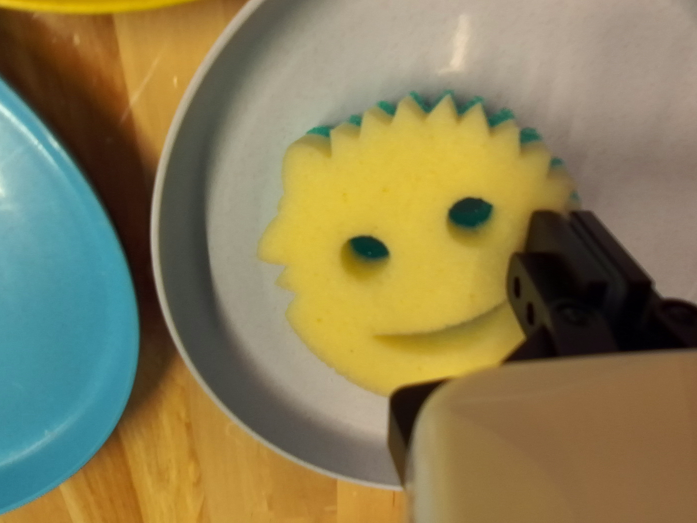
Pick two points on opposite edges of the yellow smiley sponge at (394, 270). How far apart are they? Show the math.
Physical size ~ 9.7 cm
Edges: (352, 382), (457, 109)
Size in the image = sqrt((457 - 352)**2 + (382 - 109)**2) = 292 px
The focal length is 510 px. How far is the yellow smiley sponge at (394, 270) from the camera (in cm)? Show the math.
Depth = focal length * physical size / size in the image = 510 * 9.7 / 292 = 16.9 cm
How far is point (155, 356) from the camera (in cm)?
22.9
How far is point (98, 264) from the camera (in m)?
0.20
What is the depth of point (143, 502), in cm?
27.3
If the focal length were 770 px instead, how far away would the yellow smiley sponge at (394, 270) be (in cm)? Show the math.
Depth = focal length * physical size / size in the image = 770 * 9.7 / 292 = 25.6 cm
